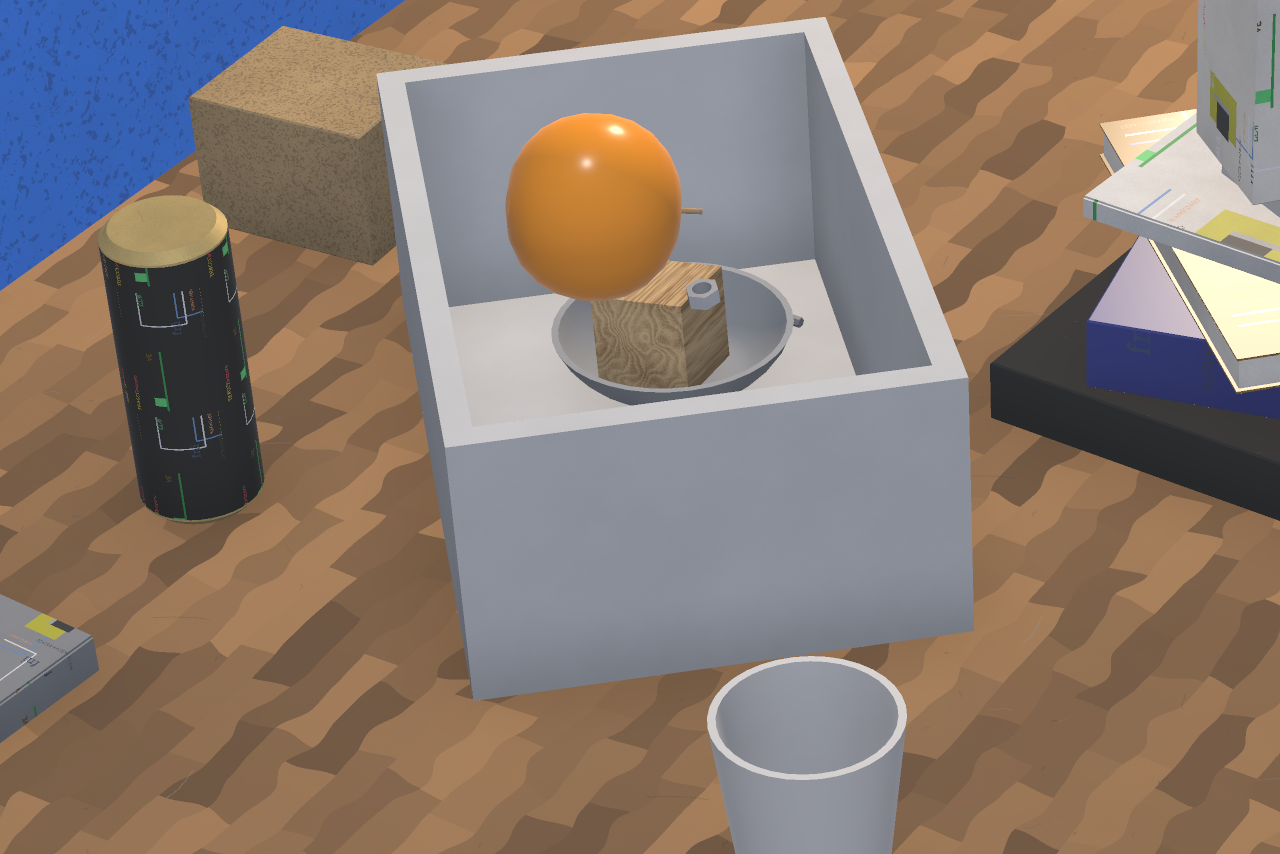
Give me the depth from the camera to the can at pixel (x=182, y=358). 5.2 feet
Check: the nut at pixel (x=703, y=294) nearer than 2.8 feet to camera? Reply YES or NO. NO
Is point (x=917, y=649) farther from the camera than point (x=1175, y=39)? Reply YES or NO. NO
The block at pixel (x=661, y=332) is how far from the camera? 5.5 feet
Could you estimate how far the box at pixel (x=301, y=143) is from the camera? 5.9 feet
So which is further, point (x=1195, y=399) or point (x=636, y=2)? point (x=636, y=2)
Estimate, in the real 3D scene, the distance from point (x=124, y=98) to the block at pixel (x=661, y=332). 2.1 feet
